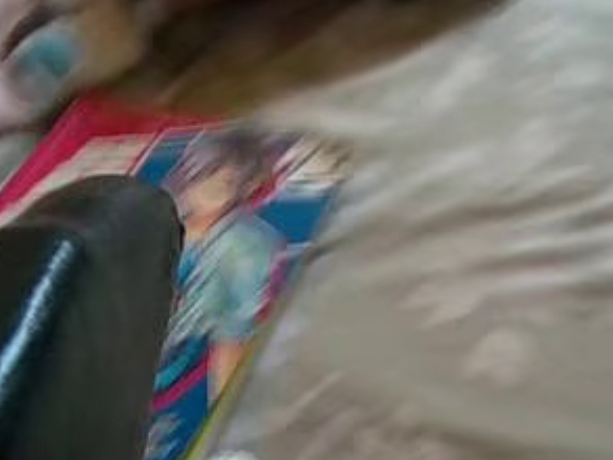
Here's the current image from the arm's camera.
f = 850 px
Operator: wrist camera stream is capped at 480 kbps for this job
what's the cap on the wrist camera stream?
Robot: 480 kbps
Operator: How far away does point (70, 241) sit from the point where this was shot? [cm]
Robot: ~7.3 cm.
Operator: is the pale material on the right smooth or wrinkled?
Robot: wrinkled
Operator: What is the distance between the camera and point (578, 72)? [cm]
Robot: ~46.9 cm.
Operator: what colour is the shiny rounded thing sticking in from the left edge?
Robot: it's black.
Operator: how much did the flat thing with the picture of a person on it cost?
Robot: i can't tell what it cost from a photo.
